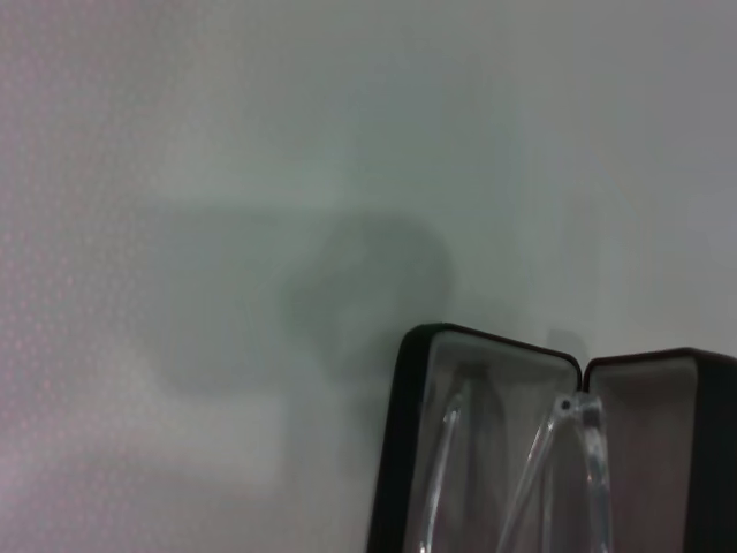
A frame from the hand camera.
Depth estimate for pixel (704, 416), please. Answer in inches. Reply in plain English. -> In camera coordinates, pixel (704, 416) has a depth of 6.3 in.
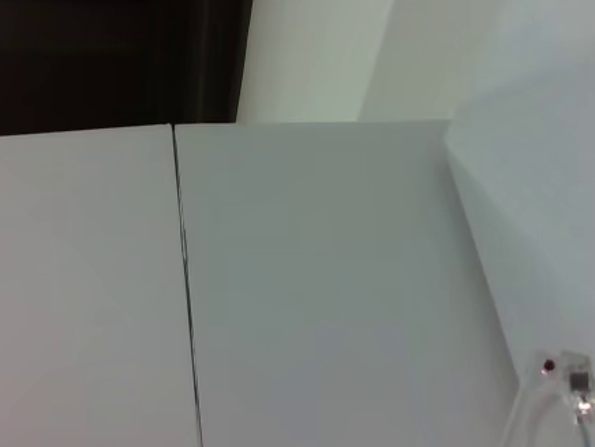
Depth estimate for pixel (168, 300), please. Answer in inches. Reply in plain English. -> In camera coordinates, pixel (168, 300) has a depth of 35.0 in.
